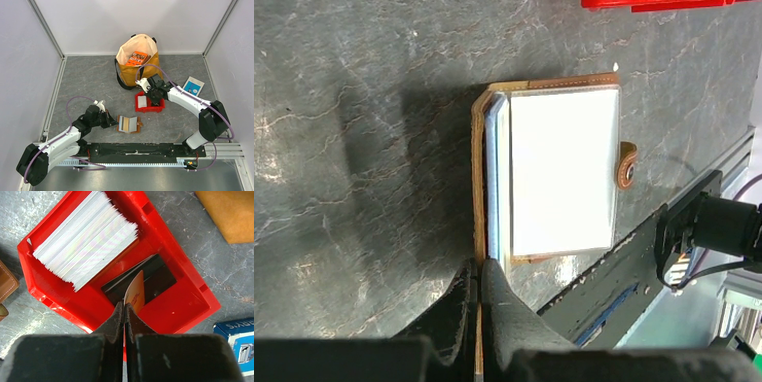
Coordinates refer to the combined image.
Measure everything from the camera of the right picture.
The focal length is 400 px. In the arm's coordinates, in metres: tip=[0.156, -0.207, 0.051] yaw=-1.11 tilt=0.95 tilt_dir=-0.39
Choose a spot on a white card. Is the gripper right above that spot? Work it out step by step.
White card: at (562, 167)
Going straight down, the gripper lands at: (405, 239)
Offset right in the image ~ 0.054 m
Offset up in the image ~ 0.030 m
Image right, in the arm's axes = (cos(yaw), sin(yaw)) = (cos(-1.11), sin(-1.11)) = (0.445, -0.896)
Image up, in the arm's axes = (-sin(yaw), cos(yaw)) = (0.896, 0.445)
Move = offset right * image right + offset up * image up = 0.054 * (0.445, -0.896) + 0.030 * (0.896, 0.445) = (0.051, -0.035) m
Target = tip + move = (0.156, -0.207) + (0.051, -0.035) = (0.207, -0.242) m
Length of the move = sqrt(0.051**2 + (-0.035)**2) = 0.062 m
Lined up (within 0.02 m)? 0.062 >= 0.02, so no
